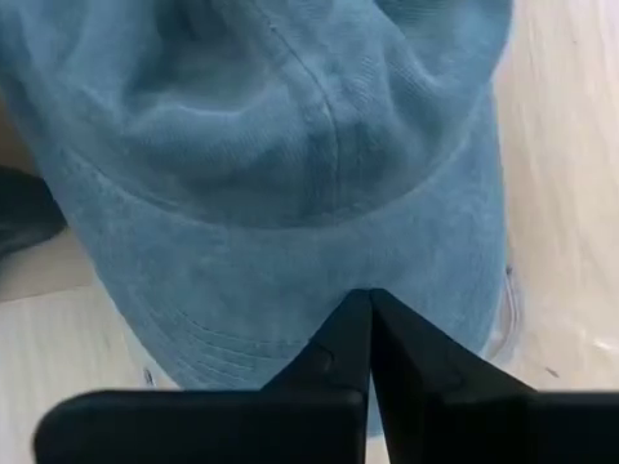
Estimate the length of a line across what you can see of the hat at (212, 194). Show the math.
Real size ≈ 13.0 cm
Opposite edges: (53, 194), (502, 194)
Size in the image = 502 − 53 = 449 px
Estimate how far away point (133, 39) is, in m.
0.098
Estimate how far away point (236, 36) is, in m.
0.096
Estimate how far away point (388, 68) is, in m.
0.095
